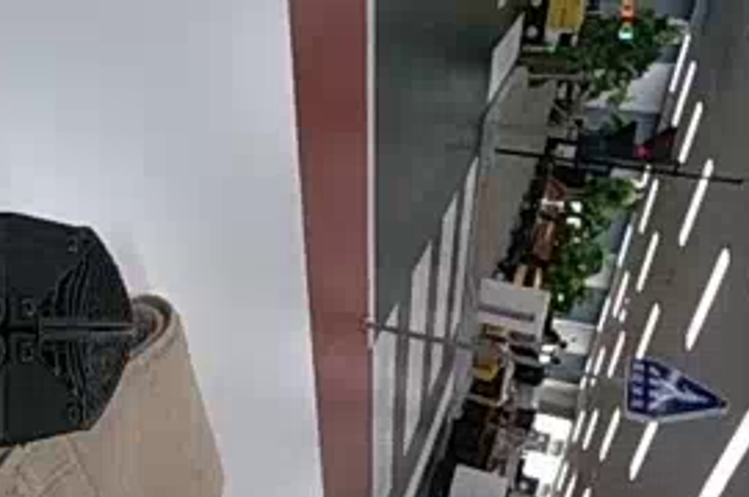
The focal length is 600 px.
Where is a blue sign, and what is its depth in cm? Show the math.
Pixel: (667, 396)
Edge pixels: (628, 390), (711, 390)
Apparent span = 711 - 628 = 83 px
True span ≈ 41.1 cm
Distance from the camera = focal length * true span / apparent span = 600 * 41.1 / 83 = 297.1 cm
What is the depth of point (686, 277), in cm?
773.8
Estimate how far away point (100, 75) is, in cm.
31.9
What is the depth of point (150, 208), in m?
0.383
